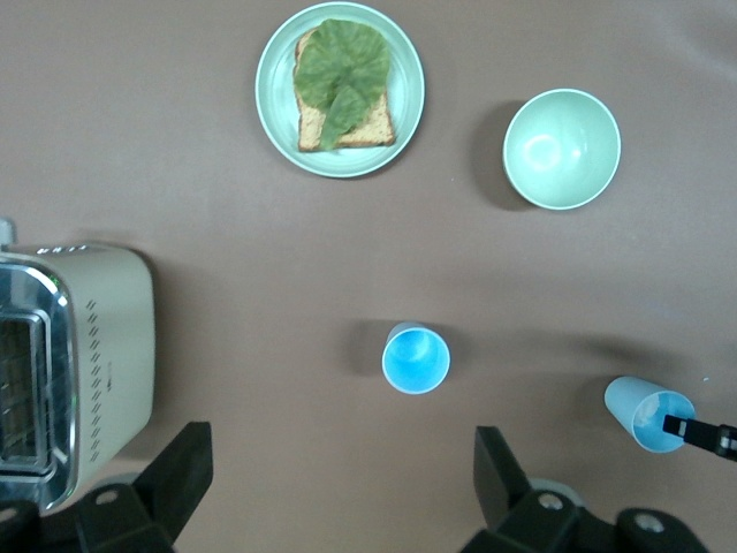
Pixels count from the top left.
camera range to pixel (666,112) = 55.5 centimetres.
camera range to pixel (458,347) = 59.3 centimetres.
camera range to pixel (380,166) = 56.0 centimetres.
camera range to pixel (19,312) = 39.8 centimetres.
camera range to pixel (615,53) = 54.5 centimetres.
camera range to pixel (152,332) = 56.3 centimetres.
